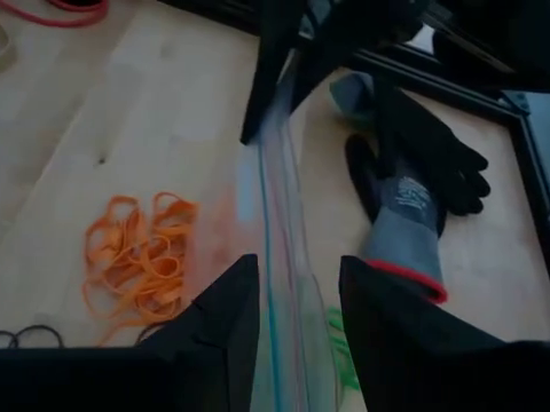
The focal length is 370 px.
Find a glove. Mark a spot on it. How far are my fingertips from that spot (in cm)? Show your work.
Where the fingertips would meet: at (298, 270), depth ≈ 10.9 cm
Glove: at (380, 110), depth ≈ 39.6 cm
Ahead = object depth − fingertip depth = 39.6 − 10.9 = 28.7 cm
Right of the fingertips ≈ 11.7 cm
Down from the fingertips ≈ -12.3 cm
Straight-line distance = √(ahead² + right² + down²) = √(28.7² + 11.7² + (-12.3)²) = 33.3 cm
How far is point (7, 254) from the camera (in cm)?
26.2
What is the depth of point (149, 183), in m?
0.323
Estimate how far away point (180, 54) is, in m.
0.411
